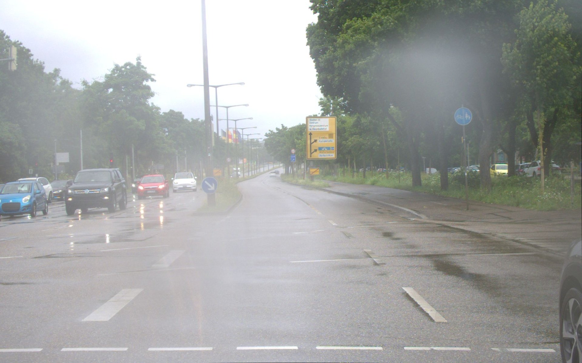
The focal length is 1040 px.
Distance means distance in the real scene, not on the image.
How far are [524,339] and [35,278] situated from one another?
7.64 meters

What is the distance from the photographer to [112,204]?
137 feet

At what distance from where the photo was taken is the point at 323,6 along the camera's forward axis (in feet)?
209

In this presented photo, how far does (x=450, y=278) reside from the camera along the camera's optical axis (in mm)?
13543

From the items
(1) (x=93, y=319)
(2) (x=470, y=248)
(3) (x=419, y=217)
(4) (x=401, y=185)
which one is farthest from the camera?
(4) (x=401, y=185)

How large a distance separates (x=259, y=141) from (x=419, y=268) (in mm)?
21699

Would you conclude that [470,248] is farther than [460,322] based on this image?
Yes

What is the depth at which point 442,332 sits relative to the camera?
373 inches

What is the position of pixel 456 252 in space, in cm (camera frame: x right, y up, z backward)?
(288, -127, -1779)

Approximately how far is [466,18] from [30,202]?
1854 centimetres

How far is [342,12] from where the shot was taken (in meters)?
61.5

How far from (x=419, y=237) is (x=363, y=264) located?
5602 millimetres

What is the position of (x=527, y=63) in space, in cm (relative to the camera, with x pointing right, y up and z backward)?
(818, 392, -3567)

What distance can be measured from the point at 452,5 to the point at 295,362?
3432cm

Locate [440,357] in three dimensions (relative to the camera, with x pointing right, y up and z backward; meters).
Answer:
(1.21, -1.43, -8.30)

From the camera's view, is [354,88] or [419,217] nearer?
[419,217]

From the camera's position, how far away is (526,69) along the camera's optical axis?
1409 inches

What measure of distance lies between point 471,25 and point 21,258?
88.8 feet

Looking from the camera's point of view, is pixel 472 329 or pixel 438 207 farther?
pixel 438 207

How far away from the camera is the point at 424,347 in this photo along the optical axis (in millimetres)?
8797

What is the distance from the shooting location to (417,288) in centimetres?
1271

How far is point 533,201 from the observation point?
35.6 m

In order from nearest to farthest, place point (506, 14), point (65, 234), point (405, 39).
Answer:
1. point (65, 234)
2. point (506, 14)
3. point (405, 39)
